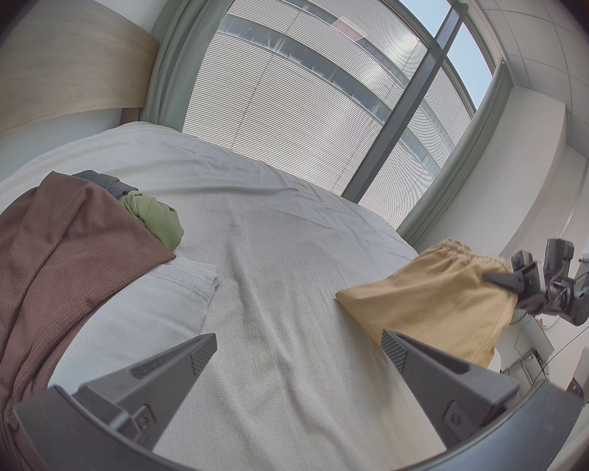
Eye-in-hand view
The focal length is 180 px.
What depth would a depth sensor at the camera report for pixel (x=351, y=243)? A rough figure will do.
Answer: 24 in
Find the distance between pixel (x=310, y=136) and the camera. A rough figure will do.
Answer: 45 in
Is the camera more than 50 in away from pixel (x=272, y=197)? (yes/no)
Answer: no
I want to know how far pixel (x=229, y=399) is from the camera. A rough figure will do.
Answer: 5 in
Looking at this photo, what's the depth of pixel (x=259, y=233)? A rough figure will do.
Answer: 15 in
